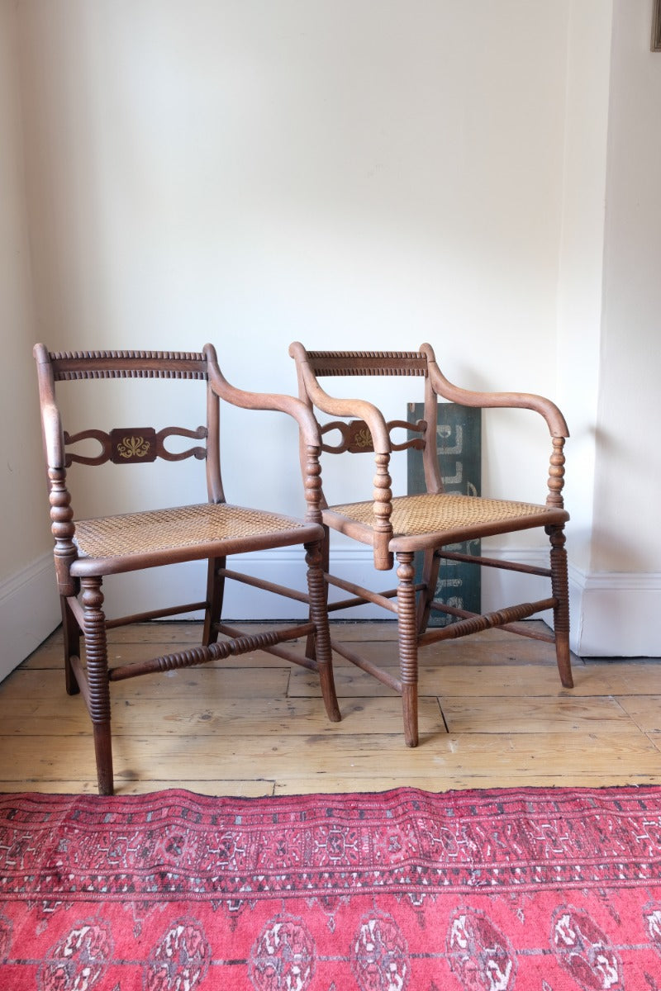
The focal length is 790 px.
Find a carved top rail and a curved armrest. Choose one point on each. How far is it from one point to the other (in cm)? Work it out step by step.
Carved top rail: pixel (127, 365), depth ≈ 166.4 cm
Curved armrest: pixel (496, 397), depth ≈ 174.4 cm
Gap across the image ≈ 79.6 cm
Depth gap = 174.4 − 166.4 = 8.0 cm
Straight-line distance = √(gap across the image² + depth gap²) = √(79.6² + 8.0²) = 80.0 cm
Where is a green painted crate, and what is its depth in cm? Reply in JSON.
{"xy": [458, 481], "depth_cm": 207.1}
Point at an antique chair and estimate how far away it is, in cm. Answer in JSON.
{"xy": [168, 526], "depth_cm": 153.0}
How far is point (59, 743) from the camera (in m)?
1.53
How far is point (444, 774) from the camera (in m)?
1.41
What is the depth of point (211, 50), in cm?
191.7
